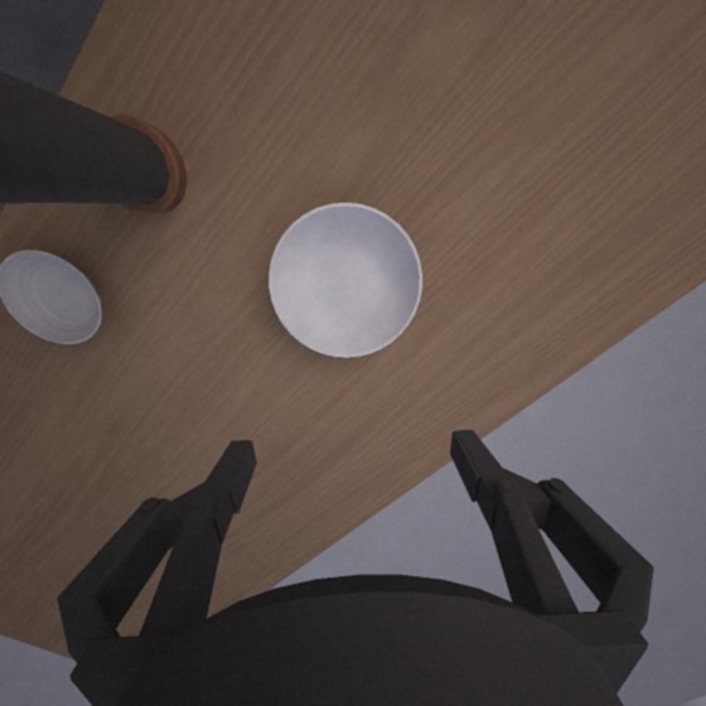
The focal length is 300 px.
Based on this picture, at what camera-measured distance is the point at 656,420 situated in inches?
51.50

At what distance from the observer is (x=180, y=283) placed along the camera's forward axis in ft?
1.250

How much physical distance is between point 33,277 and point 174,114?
265 millimetres

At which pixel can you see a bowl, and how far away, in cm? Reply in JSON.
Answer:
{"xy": [346, 280], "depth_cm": 38.0}

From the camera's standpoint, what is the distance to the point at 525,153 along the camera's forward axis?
0.333 metres

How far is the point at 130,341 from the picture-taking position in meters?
0.411

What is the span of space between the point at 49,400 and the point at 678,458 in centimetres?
222.5

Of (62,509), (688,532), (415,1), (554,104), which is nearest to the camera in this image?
(415,1)

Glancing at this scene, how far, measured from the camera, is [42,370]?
42.5 cm

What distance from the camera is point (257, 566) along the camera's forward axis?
61.3cm

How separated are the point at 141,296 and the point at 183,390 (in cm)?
14.1

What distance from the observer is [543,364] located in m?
0.440

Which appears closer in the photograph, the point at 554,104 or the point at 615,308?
the point at 554,104

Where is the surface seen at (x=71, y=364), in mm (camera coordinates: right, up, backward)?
(-396, -17, -423)

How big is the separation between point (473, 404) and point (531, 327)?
13.9cm

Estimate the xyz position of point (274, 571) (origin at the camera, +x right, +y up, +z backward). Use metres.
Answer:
(-0.163, -0.451, -0.621)

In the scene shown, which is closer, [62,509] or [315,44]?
[315,44]

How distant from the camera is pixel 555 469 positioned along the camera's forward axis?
1411 mm
